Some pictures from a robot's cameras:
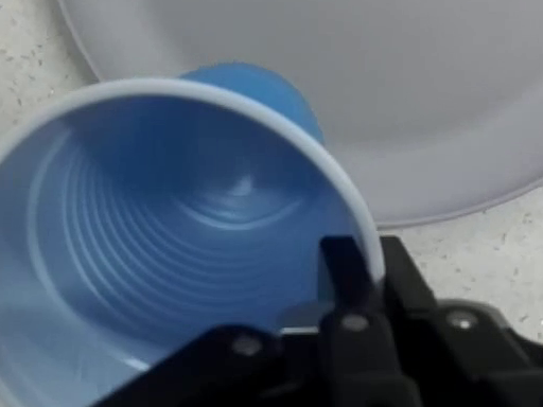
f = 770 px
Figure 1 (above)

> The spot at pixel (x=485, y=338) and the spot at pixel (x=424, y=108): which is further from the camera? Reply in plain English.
For the spot at pixel (x=485, y=338) versus the spot at pixel (x=424, y=108), the deeper object is the spot at pixel (x=424, y=108).
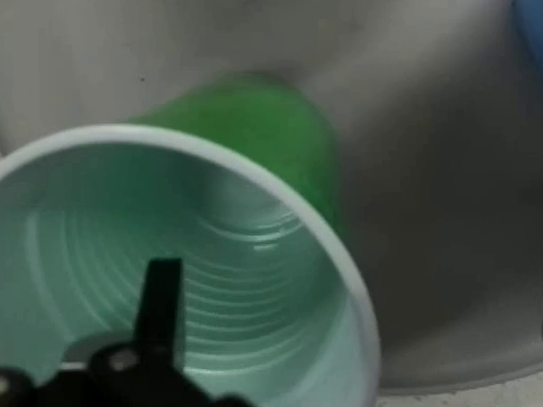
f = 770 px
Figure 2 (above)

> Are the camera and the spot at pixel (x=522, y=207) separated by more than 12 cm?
Yes
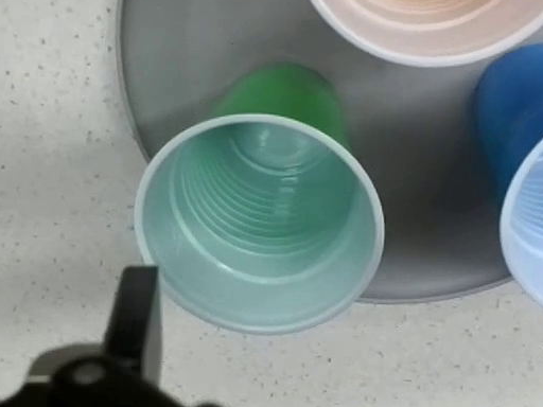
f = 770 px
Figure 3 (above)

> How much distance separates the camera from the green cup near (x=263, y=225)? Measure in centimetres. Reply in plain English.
Along the camera's viewing axis, the green cup near (x=263, y=225) is 36 cm out.
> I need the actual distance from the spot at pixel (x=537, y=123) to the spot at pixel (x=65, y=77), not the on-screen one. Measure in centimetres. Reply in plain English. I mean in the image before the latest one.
Taking depth into account, the spot at pixel (x=537, y=123) and the spot at pixel (x=65, y=77) are 15 cm apart.
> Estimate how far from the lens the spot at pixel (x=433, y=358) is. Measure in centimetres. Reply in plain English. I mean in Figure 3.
The spot at pixel (x=433, y=358) appears at a camera distance of 45 cm.
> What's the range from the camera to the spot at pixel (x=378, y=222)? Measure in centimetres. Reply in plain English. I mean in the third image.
The image puts the spot at pixel (x=378, y=222) at a depth of 28 cm.
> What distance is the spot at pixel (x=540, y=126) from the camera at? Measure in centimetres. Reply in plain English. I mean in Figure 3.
In camera coordinates, the spot at pixel (x=540, y=126) has a depth of 27 cm.
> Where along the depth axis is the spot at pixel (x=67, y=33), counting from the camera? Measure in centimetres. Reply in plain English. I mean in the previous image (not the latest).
Along the camera's viewing axis, the spot at pixel (x=67, y=33) is 25 cm out.
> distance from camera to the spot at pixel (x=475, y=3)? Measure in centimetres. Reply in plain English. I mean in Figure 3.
Seen from the camera, the spot at pixel (x=475, y=3) lies at a depth of 28 cm.
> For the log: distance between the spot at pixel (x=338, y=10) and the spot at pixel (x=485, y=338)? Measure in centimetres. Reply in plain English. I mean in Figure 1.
The estimated distance from the spot at pixel (x=485, y=338) to the spot at pixel (x=338, y=10) is 22 cm.
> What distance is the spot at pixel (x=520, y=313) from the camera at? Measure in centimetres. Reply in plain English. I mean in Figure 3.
Looking through the camera, the spot at pixel (x=520, y=313) is about 44 cm away.
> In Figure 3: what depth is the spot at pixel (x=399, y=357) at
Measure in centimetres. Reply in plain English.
The distance between the lens and the spot at pixel (x=399, y=357) is 46 cm.
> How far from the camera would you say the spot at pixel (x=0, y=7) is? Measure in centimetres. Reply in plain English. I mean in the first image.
The z-distance from the camera to the spot at pixel (x=0, y=7) is 32 cm.
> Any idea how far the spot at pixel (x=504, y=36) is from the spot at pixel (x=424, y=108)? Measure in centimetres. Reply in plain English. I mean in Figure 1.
A string stretched from the spot at pixel (x=504, y=36) to the spot at pixel (x=424, y=108) would measure 4 cm.
